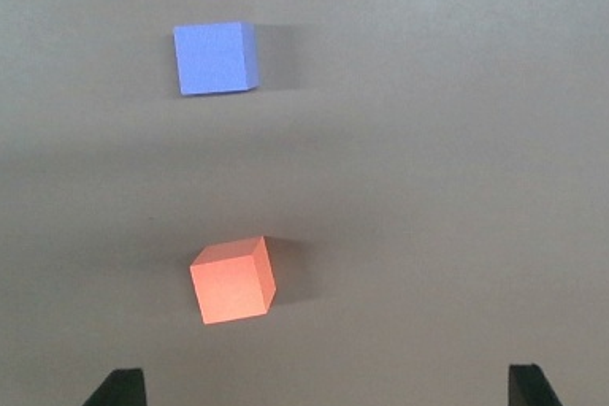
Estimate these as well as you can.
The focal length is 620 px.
[request] does the gripper need to shift left to line up with the orange block at [232, 273]
[reply] yes
[request] What lateral offset do the fingertips have to make up to be aligned with the small matte sky-blue cube at [214, 54]?
[reply] 0.120 m left
[request] What is the depth gap between the gripper fingertips and the small matte sky-blue cube at [214, 54], along the approach direction only?
[reply] around 0.387 m
[request] How far does the hand have to reach forward to get level with the orange block at [232, 273]?
[reply] around 0.405 m
